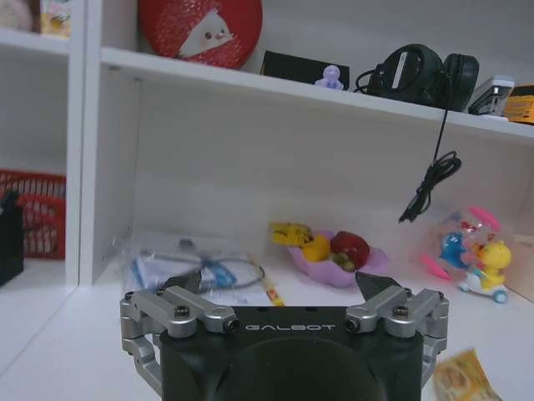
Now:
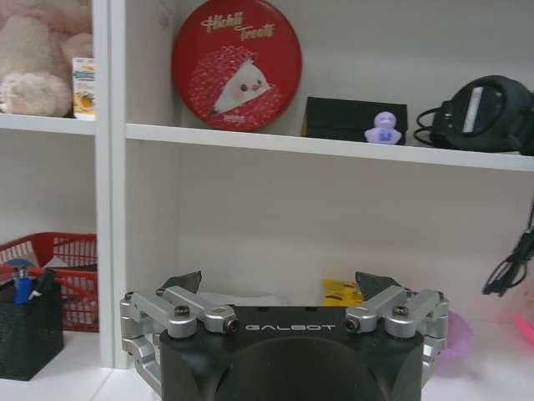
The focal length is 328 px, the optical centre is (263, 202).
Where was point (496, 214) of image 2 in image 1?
[412, 170]
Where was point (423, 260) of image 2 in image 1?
[354, 207]
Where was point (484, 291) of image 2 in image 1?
[400, 220]
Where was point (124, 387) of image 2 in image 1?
[92, 298]
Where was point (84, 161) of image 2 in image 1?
[36, 97]
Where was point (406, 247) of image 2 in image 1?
[341, 196]
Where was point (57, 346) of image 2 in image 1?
[18, 267]
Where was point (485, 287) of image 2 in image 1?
[400, 217]
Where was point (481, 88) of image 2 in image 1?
[406, 53]
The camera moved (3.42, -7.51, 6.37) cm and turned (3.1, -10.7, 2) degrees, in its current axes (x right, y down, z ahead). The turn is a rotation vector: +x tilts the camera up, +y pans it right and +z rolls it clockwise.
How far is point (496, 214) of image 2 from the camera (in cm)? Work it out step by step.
In image 1: (412, 170)
Lens distortion: small
Corrected for the turn = (412, 170) rotated by (-3.1, 10.7, -2) degrees = (492, 178)
Disparity in y = 178 - 214 = -36 px
Pixels from centre = 178 - 202 = -24 px
Depth = (focal length × move down - pixels from centre × move ahead) / disparity = (328 × (-7.51) - (-24) × 6.37) / (-36) = (-2463.28 - (-152.88)) / (-36) = -2310.4 / (-36) = 64.2 cm
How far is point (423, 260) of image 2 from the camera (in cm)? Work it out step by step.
In image 1: (354, 207)
Lens distortion: small
Corrected for the turn = (354, 207) rotated by (-3.1, 10.7, -2) degrees = (425, 221)
Disparity in y = 221 - 260 = -39 px
Pixels from centre = 221 - 202 = 19 px
Depth = (focal length × move down - pixels from centre × move ahead) / disparity = (328 × (-7.51) - 19 × 6.37) / (-39) = (-2463.28 - 121.03) / (-39) = -2584.31 / (-39) = 66.3 cm
